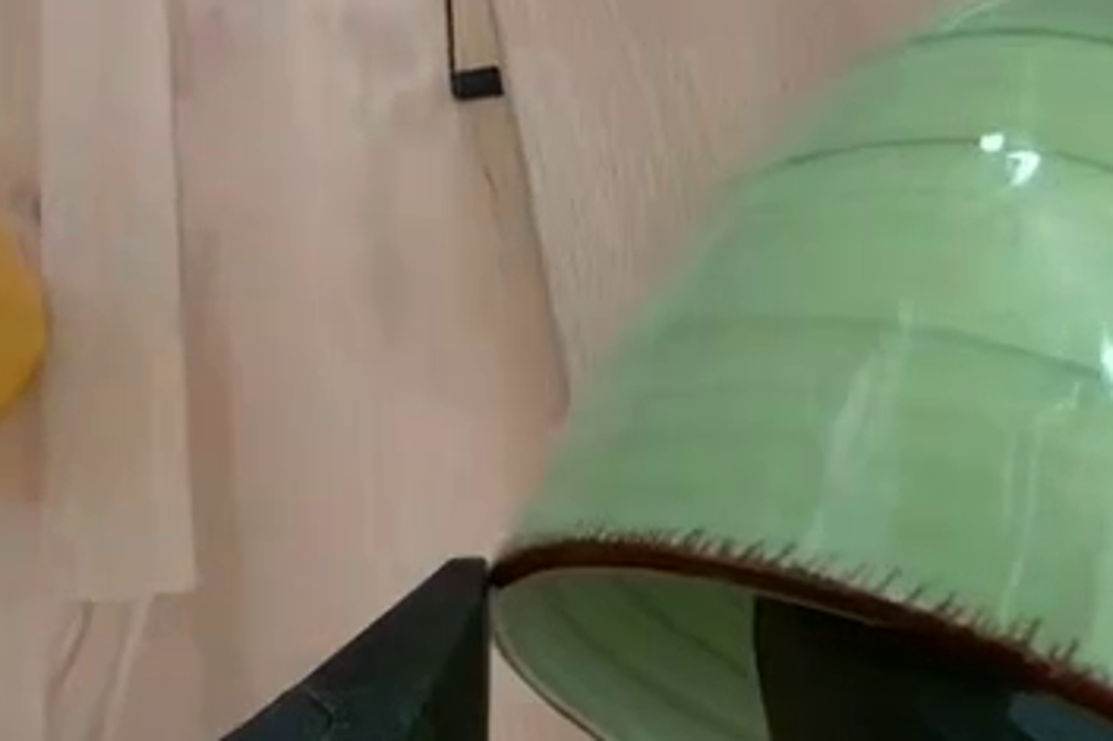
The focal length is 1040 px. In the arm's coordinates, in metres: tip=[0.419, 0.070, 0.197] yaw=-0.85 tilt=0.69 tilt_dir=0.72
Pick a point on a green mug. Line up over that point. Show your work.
Green mug: at (969, 411)
Spot straight below the gripper: (637, 597)
Error right in the picture ≈ 0.026 m
Error up in the picture ≈ 0.011 m
Picture right, in the arm's axes = (cos(yaw), sin(yaw)) = (cos(-0.85), sin(-0.85)) = (0.660, -0.751)
Picture up, in the arm's axes = (-sin(yaw), cos(yaw)) = (0.751, 0.660)
Move = error right × picture right + error up × picture up = 0.026 × (0.660, -0.751) + 0.011 × (0.751, 0.660) = (0.025, -0.012) m
Goal = tip + move = (0.419, 0.070) + (0.025, -0.012) = (0.444, 0.058) m
Length of the move = √(0.025² + (-0.012)²) = 0.028 m
Lined up before the move (within 0.02 m)? 0.028 ≥ 0.02, so no
